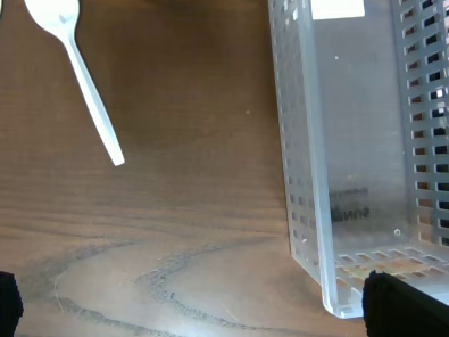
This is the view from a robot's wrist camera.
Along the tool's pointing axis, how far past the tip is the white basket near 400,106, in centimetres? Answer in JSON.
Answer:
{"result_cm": 22.3}
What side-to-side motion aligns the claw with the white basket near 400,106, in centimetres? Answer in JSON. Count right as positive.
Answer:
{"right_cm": 17.7}
